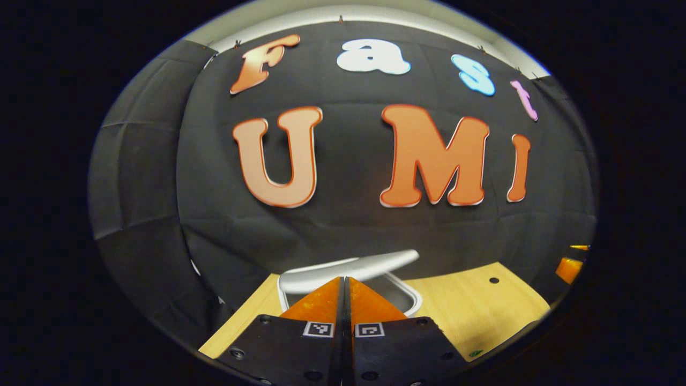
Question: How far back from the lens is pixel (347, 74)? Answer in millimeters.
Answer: 371 mm

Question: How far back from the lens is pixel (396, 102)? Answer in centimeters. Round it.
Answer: 39 cm

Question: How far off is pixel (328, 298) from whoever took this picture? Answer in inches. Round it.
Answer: 4 in

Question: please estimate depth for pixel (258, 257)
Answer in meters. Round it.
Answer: 0.63 m

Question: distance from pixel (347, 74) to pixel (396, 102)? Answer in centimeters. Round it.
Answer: 17 cm

